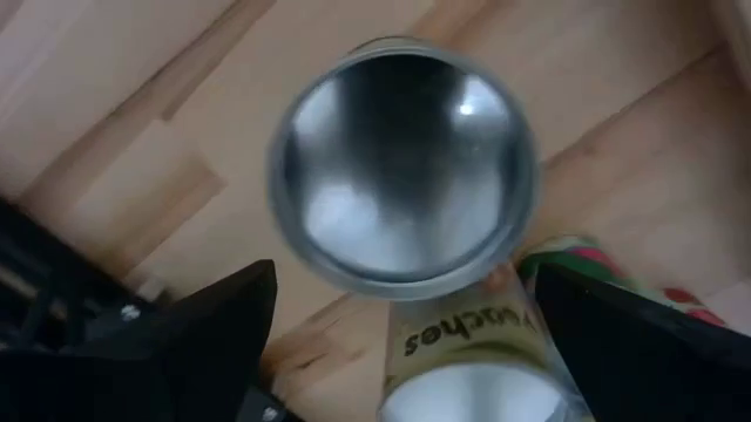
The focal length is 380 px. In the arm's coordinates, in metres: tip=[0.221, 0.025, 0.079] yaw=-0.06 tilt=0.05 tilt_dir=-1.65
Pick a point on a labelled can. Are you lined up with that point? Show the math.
Labelled can: pixel (471, 351)
Spot straight below the gripper: (410, 261)
Error right in the picture ≈ 0.020 m
Error up in the picture ≈ -0.030 m
Picture right, in the arm's axes = (cos(yaw), sin(yaw)) = (cos(-0.06), sin(-0.06)) = (0.998, -0.060)
Picture up, in the arm's axes = (-sin(yaw), cos(yaw)) = (0.060, 0.998)
Move = error right × picture right + error up × picture up = 0.020 × (0.998, -0.060) + (-0.030) × (0.060, 0.998) = (0.018, -0.031) m
New position = tip + move = (0.221, 0.025) + (0.018, -0.031) = (0.239, -0.006) m
Distance to move = √(0.018² + (-0.031)²) = 0.036 m
Lined up (within 0.02 m)? 0.036 ≥ 0.02, so no
